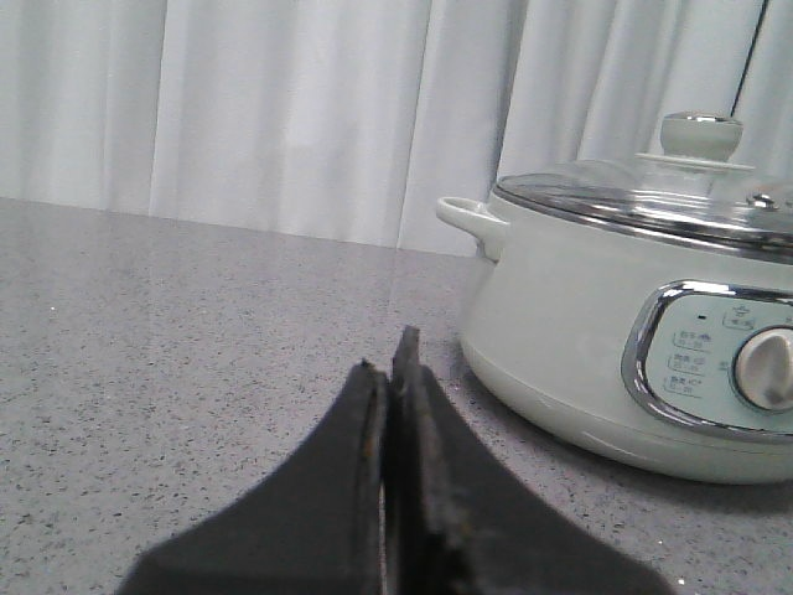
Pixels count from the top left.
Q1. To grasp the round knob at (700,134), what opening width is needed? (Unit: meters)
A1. It measures about 0.03 m.

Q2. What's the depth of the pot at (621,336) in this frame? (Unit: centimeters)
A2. Roughly 30 cm from the viewpoint.

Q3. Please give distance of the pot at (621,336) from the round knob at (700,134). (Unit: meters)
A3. I get 0.15 m.

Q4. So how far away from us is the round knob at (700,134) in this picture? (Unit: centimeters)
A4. Its depth is about 36 cm.

